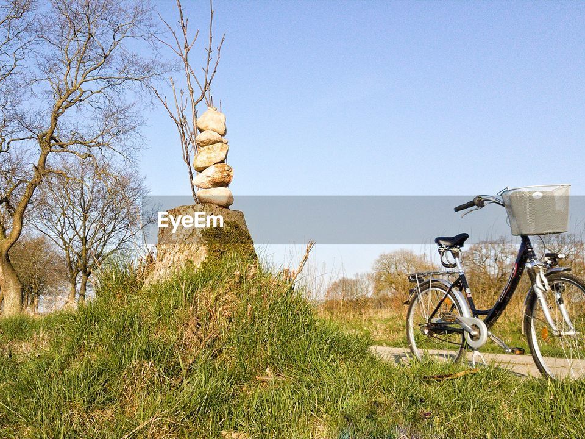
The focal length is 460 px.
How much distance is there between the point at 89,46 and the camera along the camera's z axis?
15468 mm

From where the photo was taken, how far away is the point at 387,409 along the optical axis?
295 centimetres

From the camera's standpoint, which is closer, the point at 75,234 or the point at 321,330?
the point at 321,330

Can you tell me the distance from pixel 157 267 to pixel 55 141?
13.7 meters

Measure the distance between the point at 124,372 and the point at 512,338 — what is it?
19.4 ft

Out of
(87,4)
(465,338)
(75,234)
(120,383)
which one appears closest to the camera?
(120,383)

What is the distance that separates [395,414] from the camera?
2.87 meters

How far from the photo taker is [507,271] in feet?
31.8

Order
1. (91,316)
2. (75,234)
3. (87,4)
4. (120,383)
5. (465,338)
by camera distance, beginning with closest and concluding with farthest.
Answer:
(120,383) → (91,316) → (465,338) → (87,4) → (75,234)

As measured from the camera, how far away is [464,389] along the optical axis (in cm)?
322

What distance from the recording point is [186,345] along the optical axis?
3387 mm

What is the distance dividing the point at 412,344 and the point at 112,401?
2.98m

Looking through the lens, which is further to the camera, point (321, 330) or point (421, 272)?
point (421, 272)

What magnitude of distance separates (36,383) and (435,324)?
11.9ft

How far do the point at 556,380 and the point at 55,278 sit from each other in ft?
99.5

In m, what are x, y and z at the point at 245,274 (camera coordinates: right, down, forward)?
(-0.43, 0.50, 4.13)

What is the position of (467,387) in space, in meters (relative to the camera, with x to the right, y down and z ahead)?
(1.21, 1.17, 3.27)

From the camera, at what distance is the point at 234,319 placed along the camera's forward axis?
145 inches

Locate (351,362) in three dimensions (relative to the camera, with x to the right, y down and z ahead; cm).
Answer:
(47, 115, 372)

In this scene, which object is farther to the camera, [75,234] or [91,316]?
[75,234]

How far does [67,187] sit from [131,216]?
3.26 m

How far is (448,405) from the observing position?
2994 mm

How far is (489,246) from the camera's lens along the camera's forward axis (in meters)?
11.2
